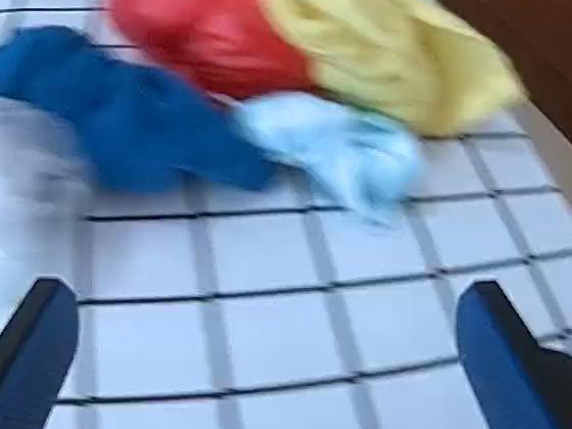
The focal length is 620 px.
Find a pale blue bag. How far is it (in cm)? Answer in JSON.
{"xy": [339, 150], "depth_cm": 24.9}
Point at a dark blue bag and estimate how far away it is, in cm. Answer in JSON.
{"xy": [135, 114], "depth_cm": 23.1}
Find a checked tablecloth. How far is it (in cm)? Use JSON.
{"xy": [176, 400], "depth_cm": 19.2}
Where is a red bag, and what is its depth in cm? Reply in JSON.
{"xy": [196, 17], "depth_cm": 27.5}
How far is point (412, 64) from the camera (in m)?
0.268
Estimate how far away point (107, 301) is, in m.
0.216
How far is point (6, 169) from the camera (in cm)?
19.6
